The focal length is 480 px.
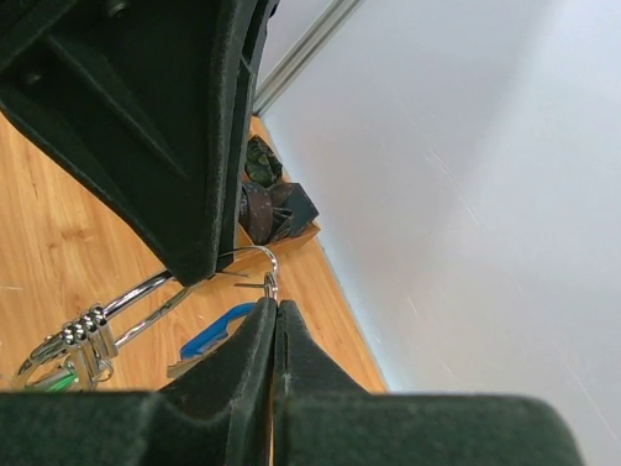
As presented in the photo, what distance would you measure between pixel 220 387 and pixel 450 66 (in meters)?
0.75

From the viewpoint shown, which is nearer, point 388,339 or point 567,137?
point 567,137

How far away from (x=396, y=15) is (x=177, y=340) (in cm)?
63.1

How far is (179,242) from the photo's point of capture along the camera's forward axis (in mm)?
146

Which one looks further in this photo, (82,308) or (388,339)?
(388,339)

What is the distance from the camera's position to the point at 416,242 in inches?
29.26

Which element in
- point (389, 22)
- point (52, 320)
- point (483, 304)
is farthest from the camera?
point (389, 22)

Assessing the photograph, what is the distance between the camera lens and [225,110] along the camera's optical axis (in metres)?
0.13

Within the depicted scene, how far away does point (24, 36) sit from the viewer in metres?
0.11

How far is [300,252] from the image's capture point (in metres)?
0.78

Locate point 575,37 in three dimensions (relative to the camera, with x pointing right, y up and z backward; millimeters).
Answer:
(343, 252, -632)

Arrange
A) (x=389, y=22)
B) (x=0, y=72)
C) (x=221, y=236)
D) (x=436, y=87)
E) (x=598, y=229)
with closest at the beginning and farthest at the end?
(x=0, y=72) < (x=221, y=236) < (x=598, y=229) < (x=436, y=87) < (x=389, y=22)

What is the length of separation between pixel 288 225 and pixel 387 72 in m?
0.34

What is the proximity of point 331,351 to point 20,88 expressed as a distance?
0.60m

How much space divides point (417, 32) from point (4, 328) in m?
0.70

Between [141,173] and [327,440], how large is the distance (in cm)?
12.2

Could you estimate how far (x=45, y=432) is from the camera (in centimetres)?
3.1

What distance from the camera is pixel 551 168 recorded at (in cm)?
63.4

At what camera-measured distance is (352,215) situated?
0.82 m

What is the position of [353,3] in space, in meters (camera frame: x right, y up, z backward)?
(0.076, 0.405, -0.857)

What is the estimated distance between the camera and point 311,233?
73.4cm

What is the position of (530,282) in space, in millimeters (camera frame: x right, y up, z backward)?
(289, -65, -635)

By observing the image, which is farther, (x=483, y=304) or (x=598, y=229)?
(x=483, y=304)
